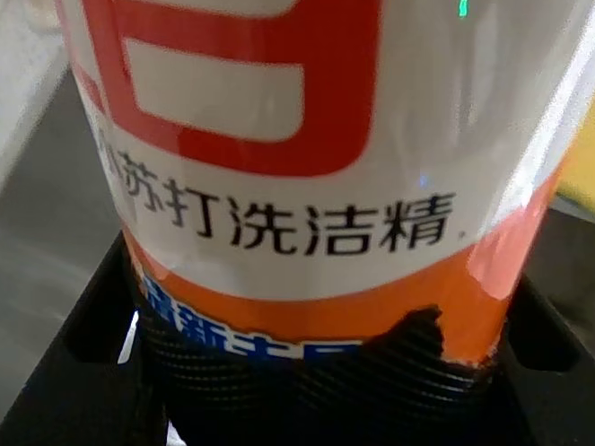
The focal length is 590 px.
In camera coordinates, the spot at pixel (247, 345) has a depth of 2.9 inches.
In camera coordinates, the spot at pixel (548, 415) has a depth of 3.3 inches.
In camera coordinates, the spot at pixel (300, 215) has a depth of 2.4 inches.
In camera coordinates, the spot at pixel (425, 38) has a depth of 2.0 inches.
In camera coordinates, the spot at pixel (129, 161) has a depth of 2.5 inches.
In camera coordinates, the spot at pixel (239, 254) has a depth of 2.6 inches.
